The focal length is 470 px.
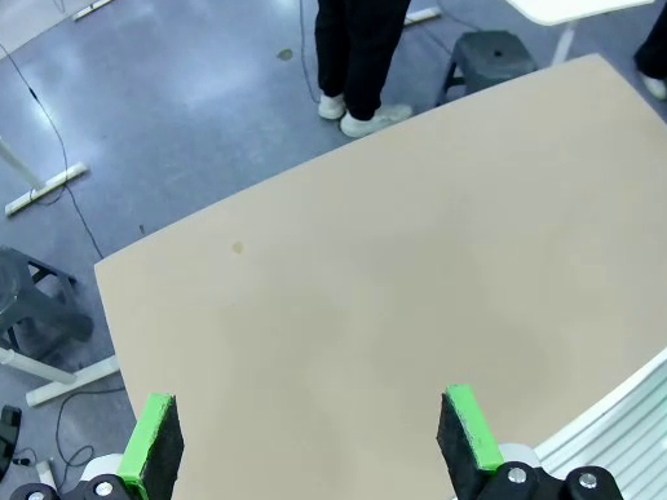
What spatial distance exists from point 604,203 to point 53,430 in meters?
1.910

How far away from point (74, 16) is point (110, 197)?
1798mm

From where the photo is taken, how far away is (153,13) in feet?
8.359

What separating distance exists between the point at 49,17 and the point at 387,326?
354.2cm

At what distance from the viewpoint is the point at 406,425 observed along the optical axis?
629 millimetres

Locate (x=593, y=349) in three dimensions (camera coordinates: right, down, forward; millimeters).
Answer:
(415, 152, 654)

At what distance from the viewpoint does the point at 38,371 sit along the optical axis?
1325 mm

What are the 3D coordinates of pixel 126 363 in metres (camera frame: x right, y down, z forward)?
(-0.335, 0.182, 0.692)

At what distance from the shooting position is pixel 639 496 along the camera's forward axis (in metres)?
0.655

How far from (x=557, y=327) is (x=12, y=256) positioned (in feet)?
5.358

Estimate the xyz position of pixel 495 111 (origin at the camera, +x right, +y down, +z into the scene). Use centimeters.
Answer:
(32.1, -27.4, 86.4)

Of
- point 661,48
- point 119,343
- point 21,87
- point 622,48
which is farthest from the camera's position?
point 21,87

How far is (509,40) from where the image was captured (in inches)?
62.18

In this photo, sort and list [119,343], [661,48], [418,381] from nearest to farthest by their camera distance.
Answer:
1. [418,381]
2. [119,343]
3. [661,48]

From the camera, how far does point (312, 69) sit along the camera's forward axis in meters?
2.164

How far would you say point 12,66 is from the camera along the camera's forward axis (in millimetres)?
2527

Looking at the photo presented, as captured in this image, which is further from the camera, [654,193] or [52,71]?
[52,71]

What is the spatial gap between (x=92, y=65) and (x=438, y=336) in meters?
2.621

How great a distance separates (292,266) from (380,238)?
0.149 m

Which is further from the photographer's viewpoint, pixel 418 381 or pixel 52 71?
pixel 52 71

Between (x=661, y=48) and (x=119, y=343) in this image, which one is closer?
(x=119, y=343)

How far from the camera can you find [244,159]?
1.947 metres

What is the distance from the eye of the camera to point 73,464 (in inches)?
56.60
